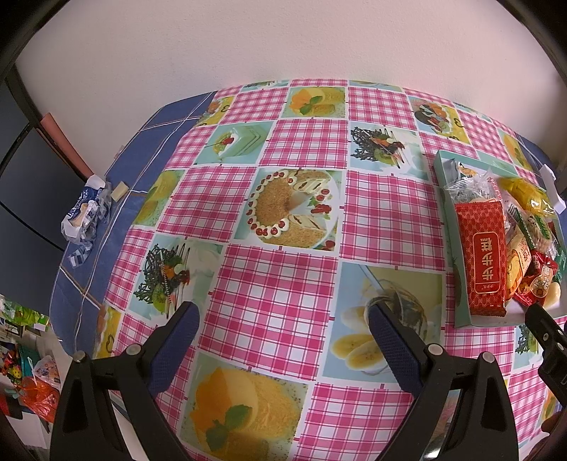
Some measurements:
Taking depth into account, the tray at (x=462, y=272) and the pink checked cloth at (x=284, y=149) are 28.1 centimeters apart.
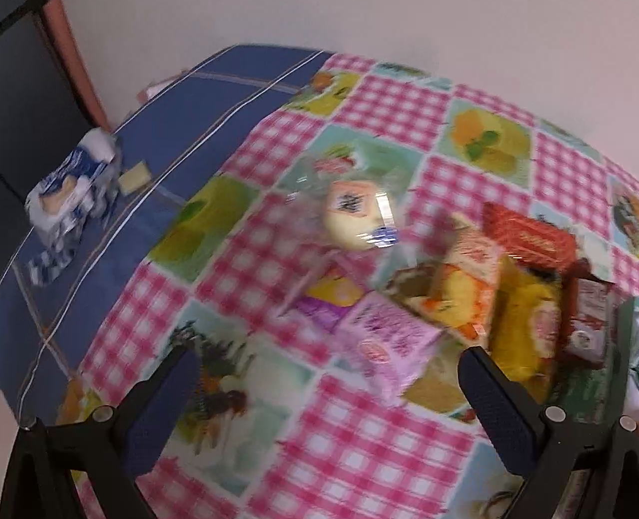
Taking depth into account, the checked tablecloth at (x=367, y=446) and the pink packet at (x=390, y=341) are 7.7 centimeters apart.
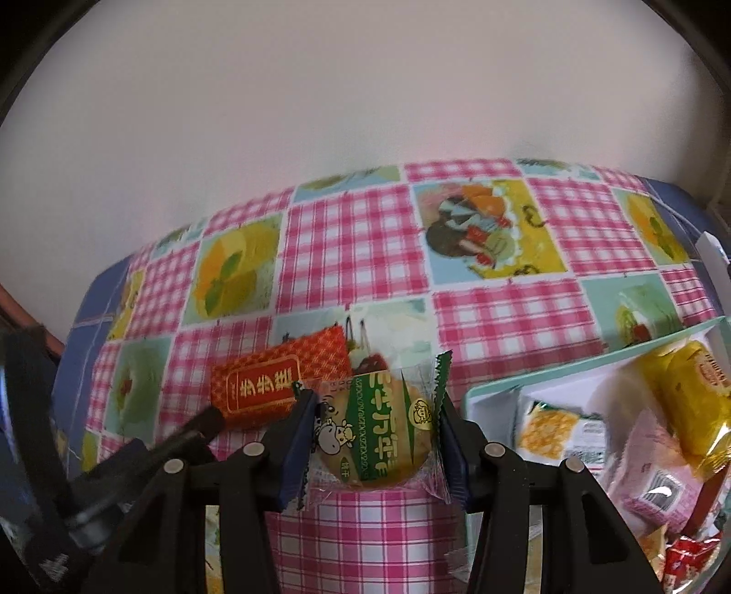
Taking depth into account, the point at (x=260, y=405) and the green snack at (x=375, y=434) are 11.2 centimeters apart.
